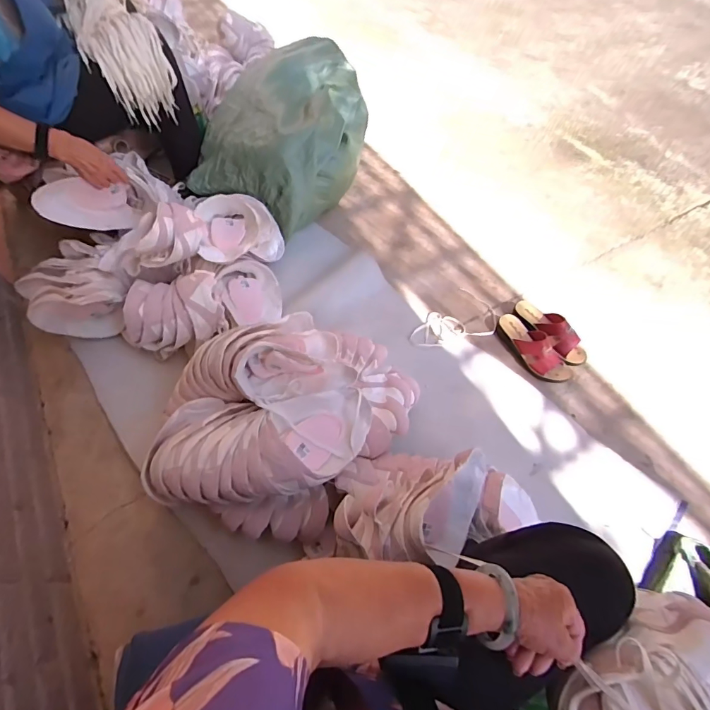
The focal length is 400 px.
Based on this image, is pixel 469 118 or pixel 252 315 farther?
pixel 469 118

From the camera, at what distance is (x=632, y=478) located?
923 mm

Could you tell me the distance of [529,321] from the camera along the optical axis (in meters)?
1.115

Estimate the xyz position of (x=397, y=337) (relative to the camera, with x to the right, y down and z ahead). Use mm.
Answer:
(117, -49, 1098)

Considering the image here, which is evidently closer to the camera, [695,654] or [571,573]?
[695,654]

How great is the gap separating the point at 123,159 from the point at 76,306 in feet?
1.533

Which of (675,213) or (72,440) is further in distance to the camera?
(675,213)

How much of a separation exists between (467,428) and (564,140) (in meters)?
1.482

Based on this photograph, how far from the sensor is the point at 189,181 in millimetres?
1162

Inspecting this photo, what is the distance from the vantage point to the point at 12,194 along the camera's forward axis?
1269mm

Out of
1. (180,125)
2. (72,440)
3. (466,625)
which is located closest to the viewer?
(466,625)

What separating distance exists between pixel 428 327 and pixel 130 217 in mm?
843

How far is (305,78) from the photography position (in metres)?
1.280

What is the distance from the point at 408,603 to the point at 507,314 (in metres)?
0.964

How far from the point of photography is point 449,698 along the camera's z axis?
0.548 meters

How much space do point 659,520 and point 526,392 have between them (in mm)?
378

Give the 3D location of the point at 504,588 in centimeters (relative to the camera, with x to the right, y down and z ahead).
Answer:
(13.4, 20.8, 35.7)

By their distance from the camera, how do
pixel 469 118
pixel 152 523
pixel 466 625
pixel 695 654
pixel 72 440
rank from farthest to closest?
pixel 469 118, pixel 72 440, pixel 152 523, pixel 695 654, pixel 466 625

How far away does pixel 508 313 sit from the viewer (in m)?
1.145

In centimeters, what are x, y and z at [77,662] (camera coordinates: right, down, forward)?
(-44.5, 49.4, 64.3)

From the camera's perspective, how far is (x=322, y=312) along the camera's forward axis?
1.097 m

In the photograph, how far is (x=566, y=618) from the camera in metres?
0.362

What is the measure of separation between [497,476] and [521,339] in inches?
17.67
